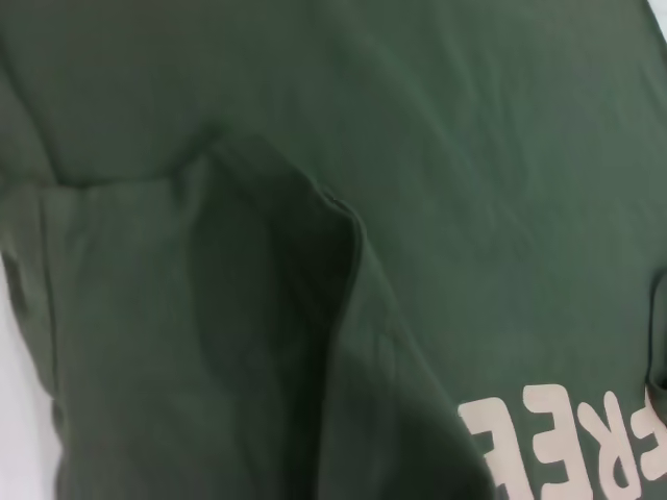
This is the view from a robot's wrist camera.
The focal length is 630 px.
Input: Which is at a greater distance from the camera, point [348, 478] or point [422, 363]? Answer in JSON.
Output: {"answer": "point [422, 363]"}
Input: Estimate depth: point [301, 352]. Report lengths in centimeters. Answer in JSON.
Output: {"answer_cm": 21.5}
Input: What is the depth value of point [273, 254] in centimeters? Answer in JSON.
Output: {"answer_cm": 22.2}
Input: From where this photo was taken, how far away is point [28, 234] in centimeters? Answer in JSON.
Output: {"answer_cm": 17.3}
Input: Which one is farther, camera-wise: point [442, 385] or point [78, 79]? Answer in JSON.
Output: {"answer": "point [442, 385]"}
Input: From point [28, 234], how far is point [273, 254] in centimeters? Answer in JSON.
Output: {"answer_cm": 7.9}
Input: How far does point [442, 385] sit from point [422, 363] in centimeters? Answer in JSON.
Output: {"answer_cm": 1.4}
